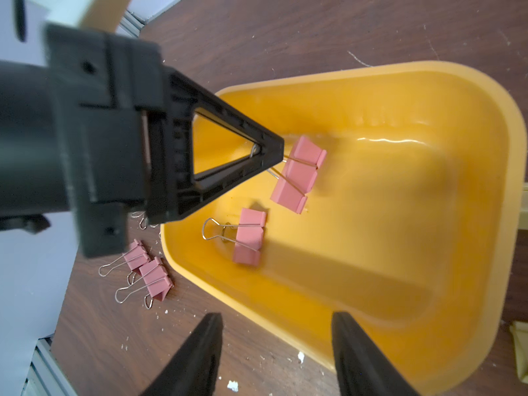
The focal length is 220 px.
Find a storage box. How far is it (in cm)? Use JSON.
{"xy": [519, 137], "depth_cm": 9.9}
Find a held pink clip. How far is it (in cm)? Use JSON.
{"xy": [298, 175], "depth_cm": 17.8}
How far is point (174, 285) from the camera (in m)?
0.291
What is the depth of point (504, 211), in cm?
9.6
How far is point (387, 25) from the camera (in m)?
0.220
